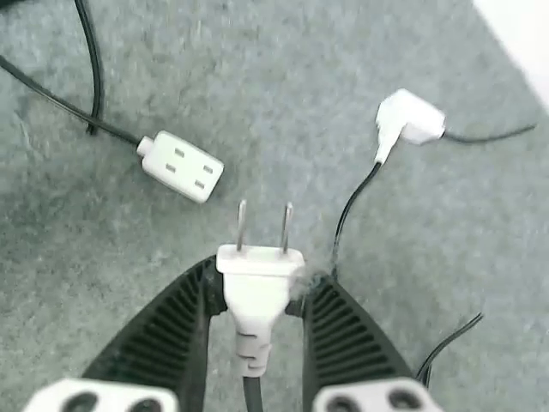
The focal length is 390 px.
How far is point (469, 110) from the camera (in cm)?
37.1
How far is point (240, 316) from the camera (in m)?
0.11
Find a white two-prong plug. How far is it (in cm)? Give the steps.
Position in the image: (260, 274)
Edges: (223, 295), (295, 278)
Size in the image = sqrt((295 - 223)^2 + (295 - 278)^2) = 74 px
True size: about 2.0 cm
Depth = focal length * true size / size in the image = 390 * 2.0 / 74 = 10.5 cm
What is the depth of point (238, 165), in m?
0.29
